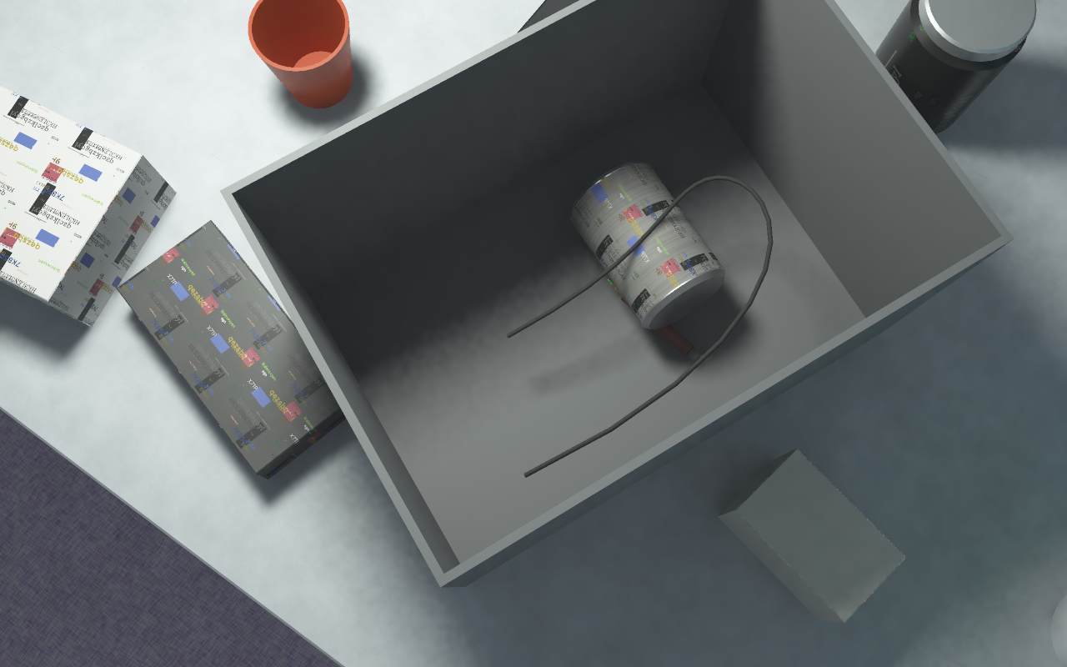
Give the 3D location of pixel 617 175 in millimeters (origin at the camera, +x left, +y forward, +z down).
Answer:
(-62, 734, -117)

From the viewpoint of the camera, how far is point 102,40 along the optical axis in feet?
2.77

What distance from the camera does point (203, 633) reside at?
1568 millimetres

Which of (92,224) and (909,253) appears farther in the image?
(92,224)

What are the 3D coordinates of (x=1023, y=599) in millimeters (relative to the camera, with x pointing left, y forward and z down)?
(-363, 735, 197)

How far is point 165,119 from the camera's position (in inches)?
32.53

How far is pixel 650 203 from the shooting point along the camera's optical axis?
727 millimetres

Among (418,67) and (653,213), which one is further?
(418,67)

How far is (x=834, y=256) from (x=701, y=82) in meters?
0.19

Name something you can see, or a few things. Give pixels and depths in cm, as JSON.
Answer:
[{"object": "cup", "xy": [305, 45], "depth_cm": 82.7}, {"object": "can", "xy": [661, 259], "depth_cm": 71.2}]

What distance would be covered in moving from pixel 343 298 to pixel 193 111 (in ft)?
0.69

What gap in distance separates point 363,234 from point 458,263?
9.3 centimetres

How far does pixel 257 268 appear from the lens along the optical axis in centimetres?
79.5

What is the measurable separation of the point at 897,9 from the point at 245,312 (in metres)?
0.60

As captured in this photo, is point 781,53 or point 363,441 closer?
point 363,441

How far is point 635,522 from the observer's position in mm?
747

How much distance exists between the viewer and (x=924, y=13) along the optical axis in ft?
2.33

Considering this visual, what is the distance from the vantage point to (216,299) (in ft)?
2.46
